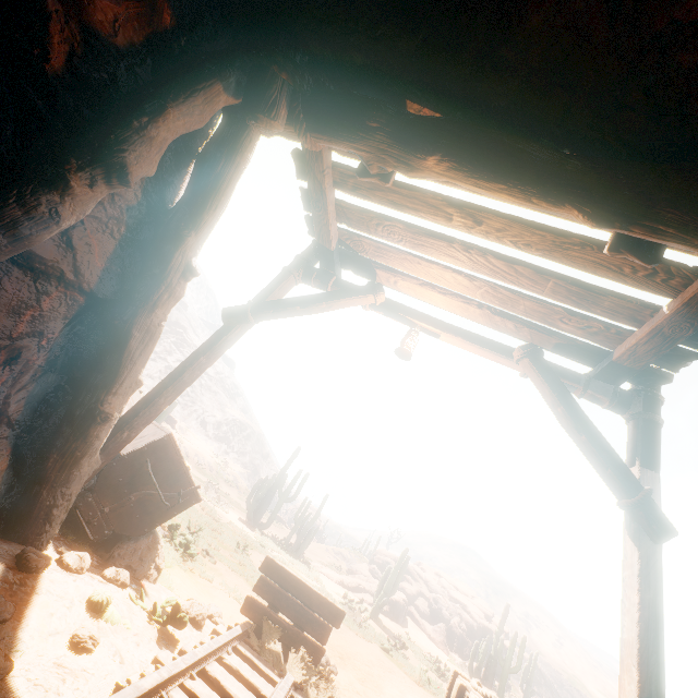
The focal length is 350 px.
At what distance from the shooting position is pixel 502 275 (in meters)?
3.80

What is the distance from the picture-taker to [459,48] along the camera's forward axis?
2.25m

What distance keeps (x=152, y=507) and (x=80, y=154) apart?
12.7ft

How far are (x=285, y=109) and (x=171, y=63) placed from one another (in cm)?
88

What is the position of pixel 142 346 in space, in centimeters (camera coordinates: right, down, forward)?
(-187, -2, 316)

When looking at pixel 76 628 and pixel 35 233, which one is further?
pixel 76 628

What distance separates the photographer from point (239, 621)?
6062 millimetres

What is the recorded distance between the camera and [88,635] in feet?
7.69

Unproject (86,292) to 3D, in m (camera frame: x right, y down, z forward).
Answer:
(-2.12, -0.45, 2.81)

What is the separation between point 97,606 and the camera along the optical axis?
107 inches

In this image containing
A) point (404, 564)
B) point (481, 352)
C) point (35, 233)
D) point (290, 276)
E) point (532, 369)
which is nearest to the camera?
point (35, 233)

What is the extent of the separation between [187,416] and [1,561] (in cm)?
4981

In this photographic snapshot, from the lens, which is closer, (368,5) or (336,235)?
(368,5)

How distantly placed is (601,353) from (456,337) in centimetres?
158

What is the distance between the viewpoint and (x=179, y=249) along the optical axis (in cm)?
309

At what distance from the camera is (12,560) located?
2568 millimetres

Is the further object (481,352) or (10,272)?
(481,352)

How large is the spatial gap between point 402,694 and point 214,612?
267 inches

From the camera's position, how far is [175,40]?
8.44ft

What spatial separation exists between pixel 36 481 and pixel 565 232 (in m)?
5.06

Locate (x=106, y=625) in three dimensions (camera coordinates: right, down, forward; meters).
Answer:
(-1.88, 2.14, 2.70)

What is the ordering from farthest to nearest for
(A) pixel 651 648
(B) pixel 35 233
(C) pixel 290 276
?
(C) pixel 290 276 → (A) pixel 651 648 → (B) pixel 35 233

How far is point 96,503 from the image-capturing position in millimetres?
3967
